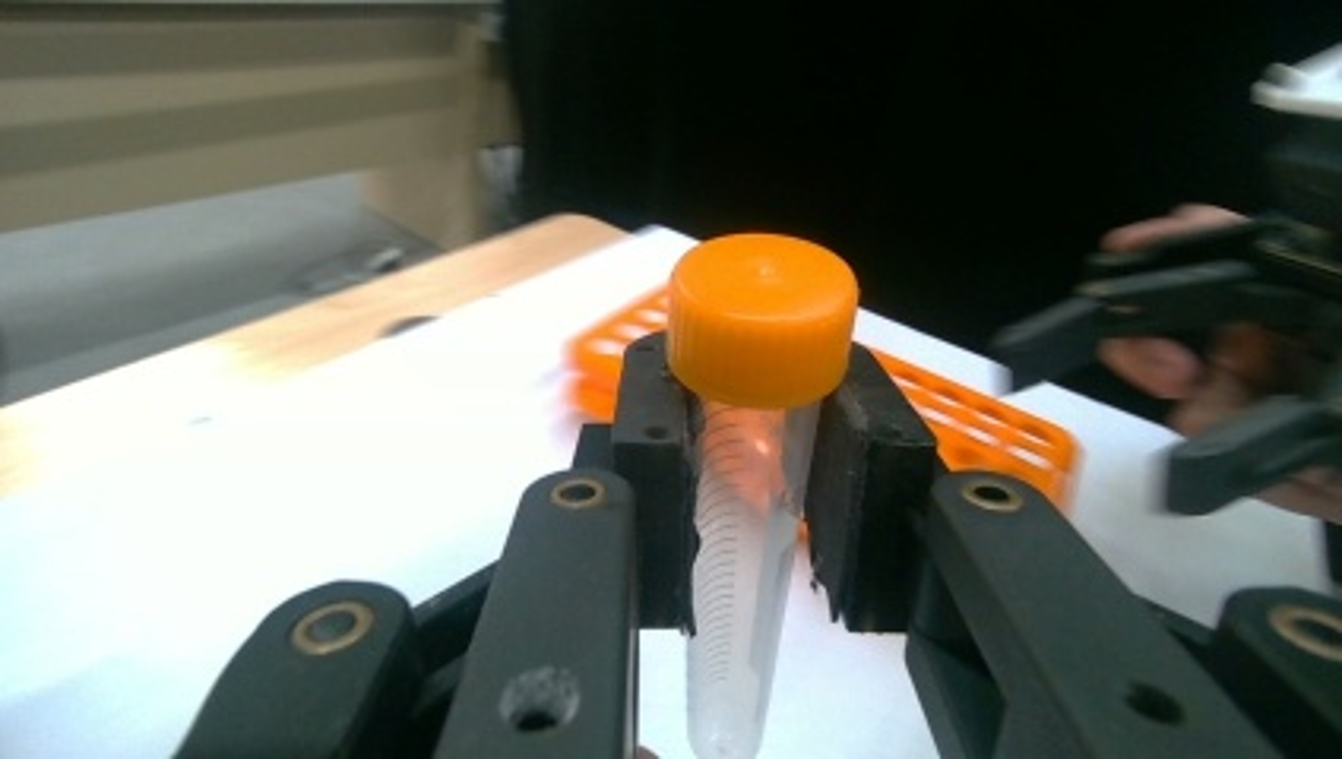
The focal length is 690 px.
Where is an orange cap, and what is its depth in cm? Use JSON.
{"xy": [761, 308], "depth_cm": 8.2}
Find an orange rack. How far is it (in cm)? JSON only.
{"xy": [998, 438], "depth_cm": 34.0}
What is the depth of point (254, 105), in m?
1.369
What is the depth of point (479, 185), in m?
1.816
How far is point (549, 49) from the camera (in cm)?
133.1
